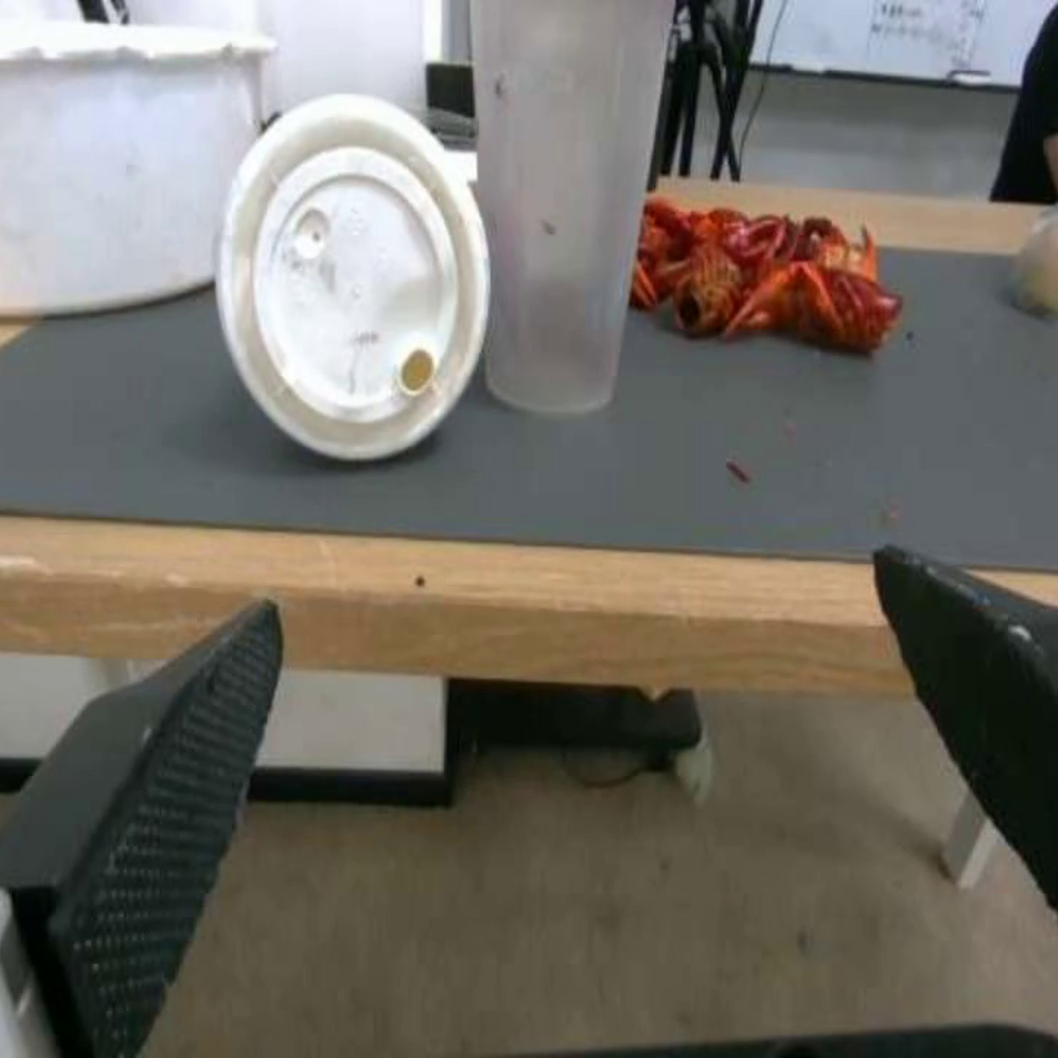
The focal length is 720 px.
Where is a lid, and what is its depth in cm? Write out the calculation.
Location: (351, 276)
Endpoints: (216, 277), (490, 277)
Span in the image = 490 - 216 = 274 px
Physical span ≈ 8.7 cm
Distance = focal length * physical span / span in the image = 720 * 8.7 / 274 = 22.9 cm
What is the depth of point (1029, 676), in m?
0.082
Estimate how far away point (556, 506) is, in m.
0.240
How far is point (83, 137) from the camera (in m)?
0.311
